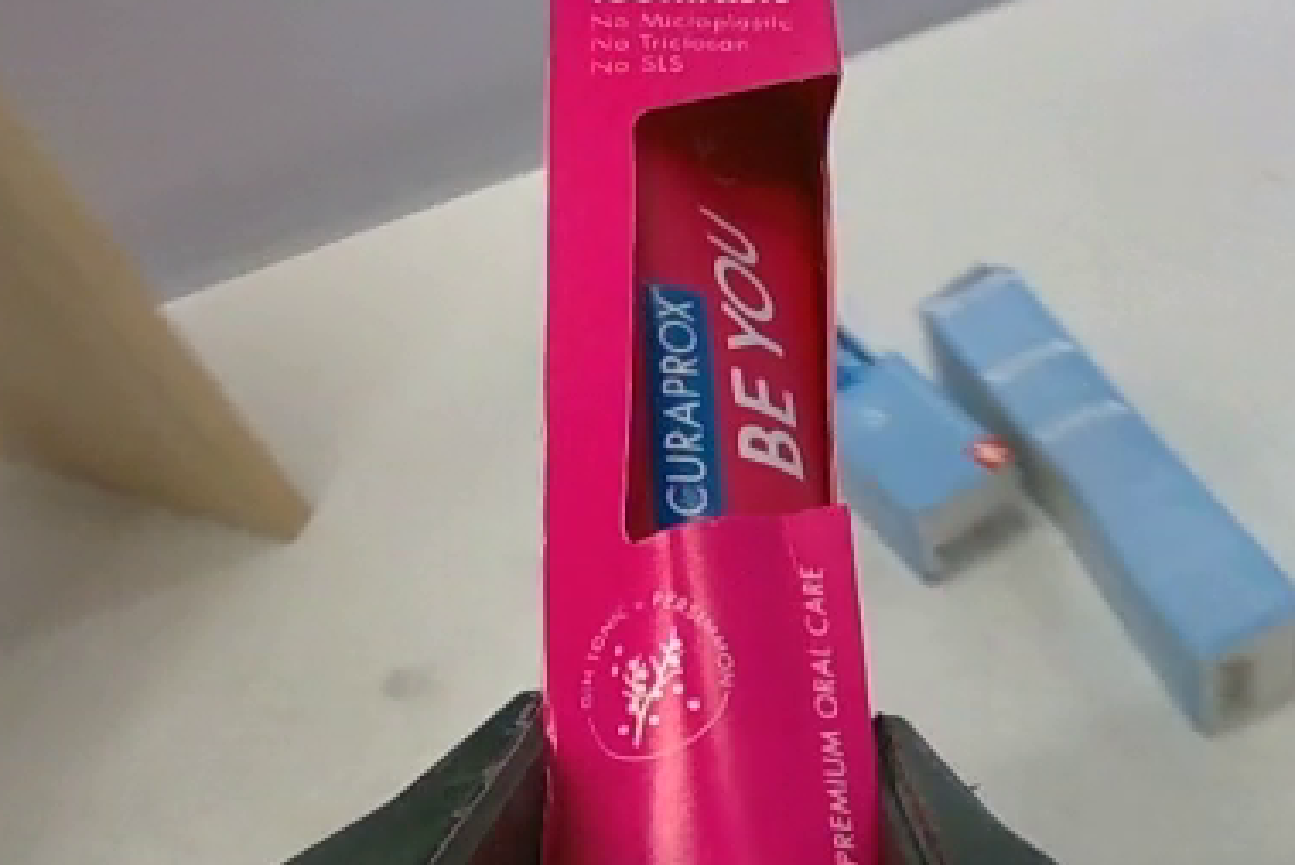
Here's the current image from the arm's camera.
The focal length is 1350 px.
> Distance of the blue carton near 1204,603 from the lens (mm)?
Measured from the camera, the blue carton near 1204,603 is 338 millimeters away.
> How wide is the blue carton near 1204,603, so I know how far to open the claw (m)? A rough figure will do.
The span of the blue carton near 1204,603 from edge to edge is 0.04 meters.
